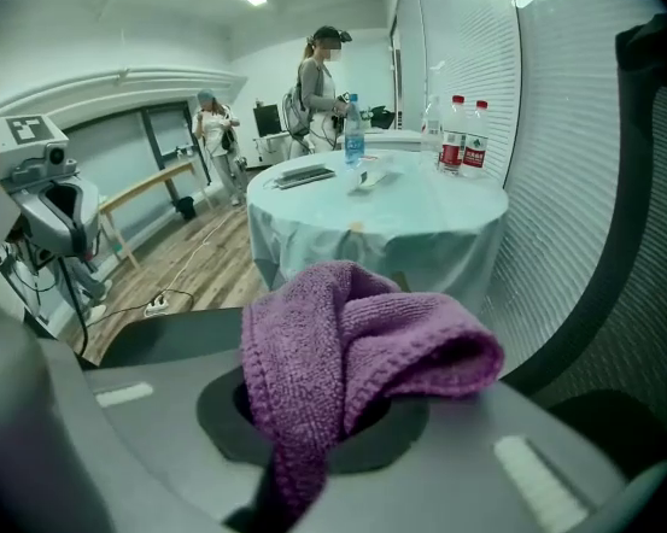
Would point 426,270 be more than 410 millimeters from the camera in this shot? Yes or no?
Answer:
no
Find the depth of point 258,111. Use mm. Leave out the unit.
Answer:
2162
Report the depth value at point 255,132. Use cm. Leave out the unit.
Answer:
299.8
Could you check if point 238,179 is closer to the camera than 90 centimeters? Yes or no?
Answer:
no
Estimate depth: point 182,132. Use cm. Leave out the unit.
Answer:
211.8
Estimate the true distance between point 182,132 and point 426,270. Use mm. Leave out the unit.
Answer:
4171
